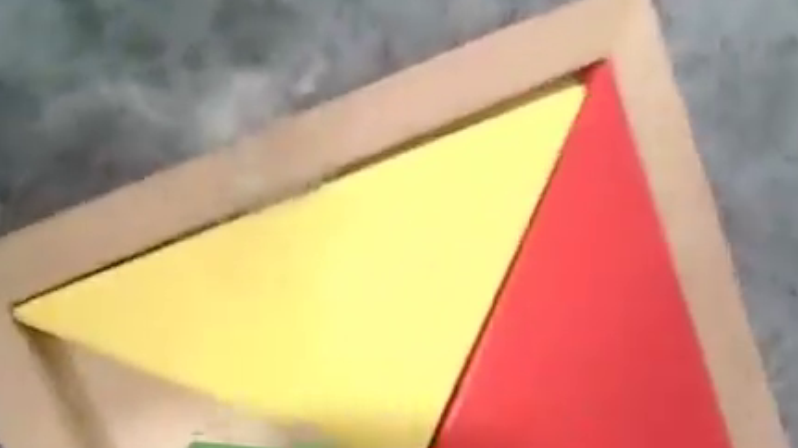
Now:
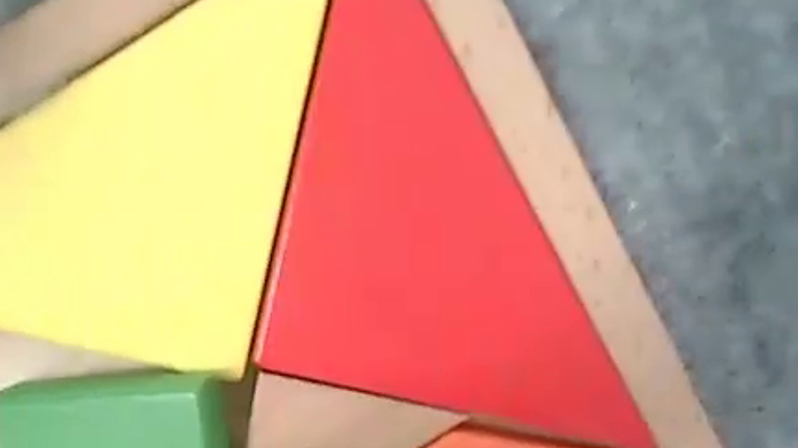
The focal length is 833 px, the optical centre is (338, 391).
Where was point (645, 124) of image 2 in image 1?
[797, 293]
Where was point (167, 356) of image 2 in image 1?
[351, 438]
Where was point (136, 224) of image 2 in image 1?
[352, 317]
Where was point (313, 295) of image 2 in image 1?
[497, 403]
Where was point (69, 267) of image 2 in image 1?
[284, 347]
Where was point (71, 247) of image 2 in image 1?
[290, 329]
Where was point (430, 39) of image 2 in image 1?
[640, 195]
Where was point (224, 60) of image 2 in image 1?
[460, 186]
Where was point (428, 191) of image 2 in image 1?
[615, 325]
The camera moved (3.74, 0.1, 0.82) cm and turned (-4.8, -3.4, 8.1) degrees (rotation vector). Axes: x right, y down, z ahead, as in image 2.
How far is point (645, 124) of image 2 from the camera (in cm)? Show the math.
In image 1: (797, 293)
Lens distortion: small
With the camera's turn undone = (797, 293) rotated by (4.8, 3.4, -8.1) degrees = (848, 146)
Parallax in x = 848 - 645 = 203 px
Pixels from centre = 848 - 338 = 510 px
Depth = (focal length · move right - pixels from centre · move ahead) / parallax = (833 · 3.74 - 510 · 0.82) / 203 = (3115.42 - 418.2) / 203 = 2697.22 / 203 = 13.3 cm
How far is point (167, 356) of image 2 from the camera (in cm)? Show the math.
In image 1: (351, 438)
Lens distortion: small
With the camera's turn undone = (351, 438) rotated by (4.8, 3.4, -8.1) degrees = (402, 363)
Parallax in x = 402 - 167 = 235 px
Pixels from centre = 402 - 338 = 64 px
Depth = (focal length · move right - pixels from centre · move ahead) / parallax = (833 · 3.74 - 64 · 0.82) / 235 = (3115.42 - 52.48) / 235 = 3062.94 / 235 = 13.0 cm
